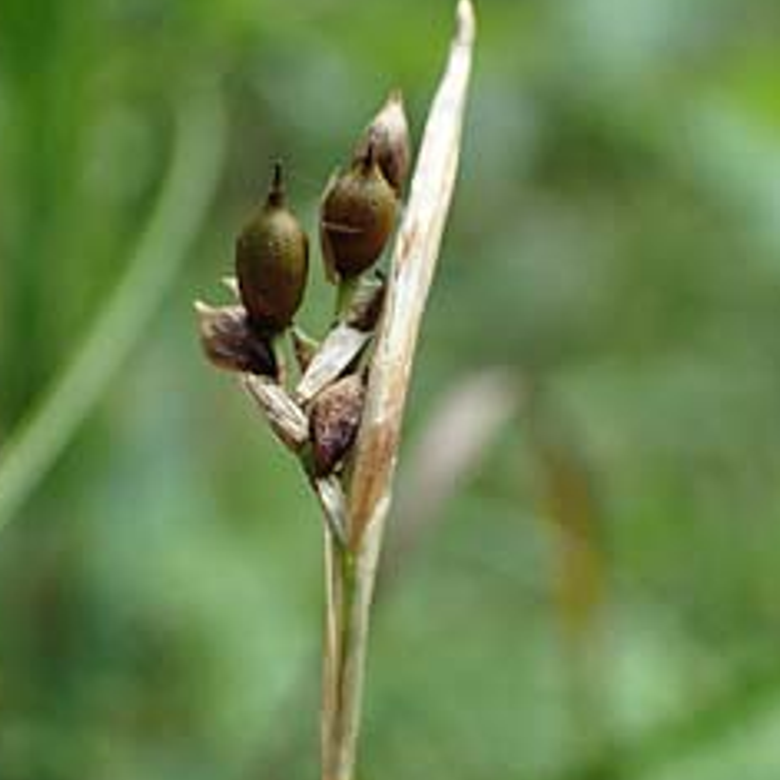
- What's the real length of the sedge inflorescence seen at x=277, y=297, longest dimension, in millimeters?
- close to 12 millimeters
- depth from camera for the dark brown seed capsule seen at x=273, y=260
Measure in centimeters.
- 10 centimeters or so.
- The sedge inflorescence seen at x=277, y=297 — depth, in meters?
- Looks like 0.11 meters.
